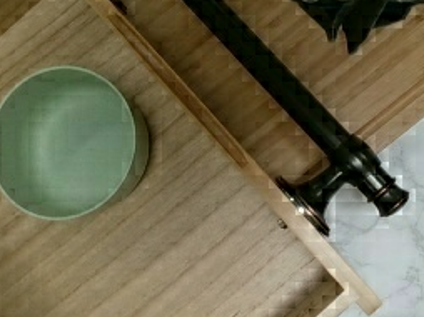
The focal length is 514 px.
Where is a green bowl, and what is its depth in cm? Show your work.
Position in the image: (67, 140)
Edges: (36, 72), (96, 209)
Size in pixels = sqrt((96 - 36)**2 + (209 - 72)**2) = 150 px
Actual size ~ 11.7 cm
Distance from the camera = focal length * actual size / size in pixels = 514 * 11.7 / 150 = 40.1 cm
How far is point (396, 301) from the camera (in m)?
0.42
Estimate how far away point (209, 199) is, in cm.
41.6
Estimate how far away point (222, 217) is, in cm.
41.3
